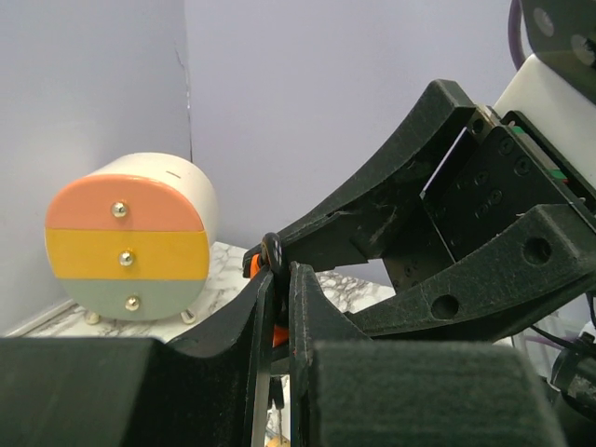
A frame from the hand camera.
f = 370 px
[INFO] Distance (the spot at [43, 122], the spot at [132, 19]) (meters): 0.253
[INFO] shallower of the spot at [479, 164] and the spot at [132, 19]: spot at [479, 164]
[INFO] the spot at [412, 155] observed depth (meters): 0.143
[INFO] estimated depth of the spot at [91, 244] (meters): 0.521
[INFO] depth to the spot at [324, 139] (meters): 0.753
